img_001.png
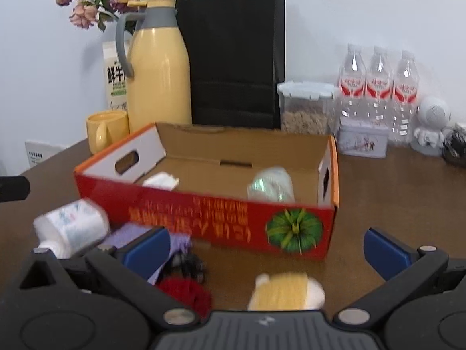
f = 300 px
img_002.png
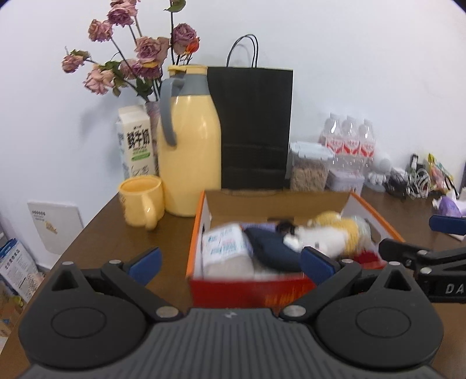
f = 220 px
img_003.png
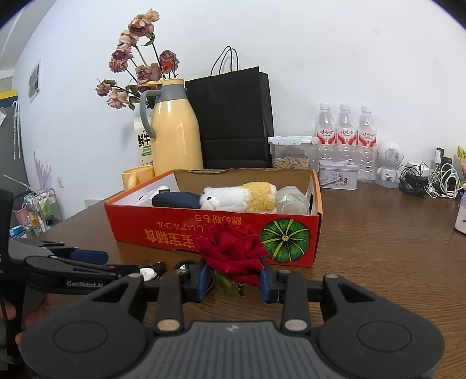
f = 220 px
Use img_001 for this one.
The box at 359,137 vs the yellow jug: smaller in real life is the box.
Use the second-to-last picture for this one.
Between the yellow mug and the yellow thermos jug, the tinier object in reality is the yellow mug.
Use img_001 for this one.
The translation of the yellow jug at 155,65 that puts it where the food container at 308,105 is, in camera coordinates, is 299 mm to the right, 71 mm down and 71 mm forward.
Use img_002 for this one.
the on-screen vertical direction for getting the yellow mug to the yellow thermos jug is up
